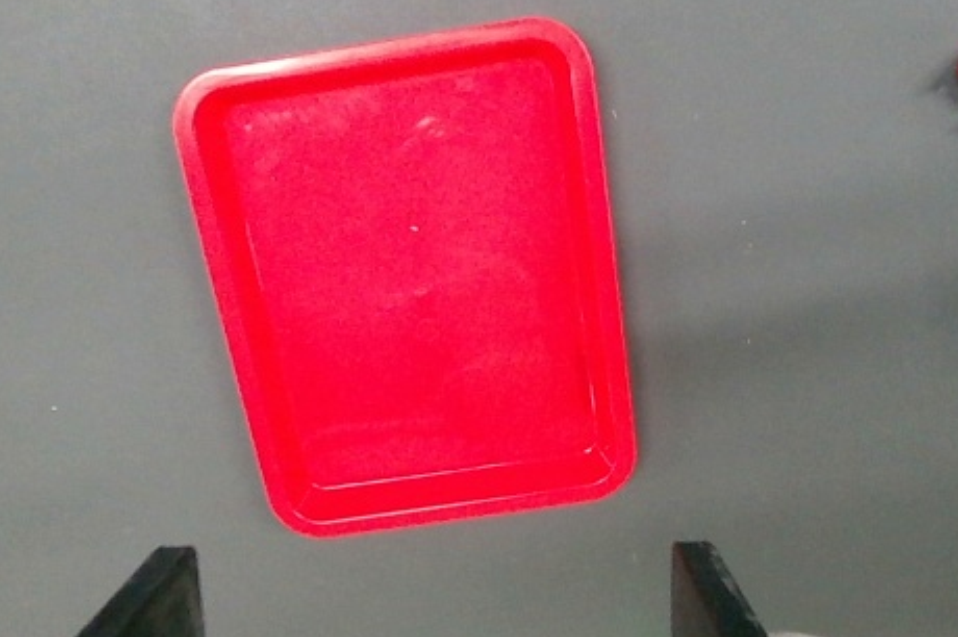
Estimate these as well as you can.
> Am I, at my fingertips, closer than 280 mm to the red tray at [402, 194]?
no
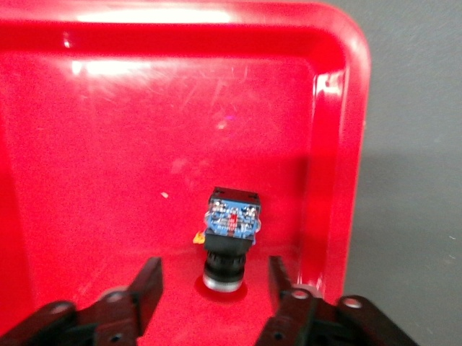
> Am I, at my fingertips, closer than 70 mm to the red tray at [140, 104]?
no
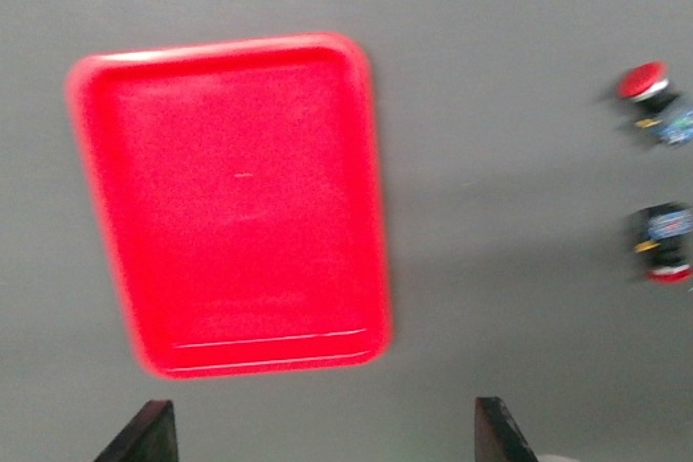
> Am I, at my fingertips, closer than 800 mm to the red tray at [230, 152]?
yes
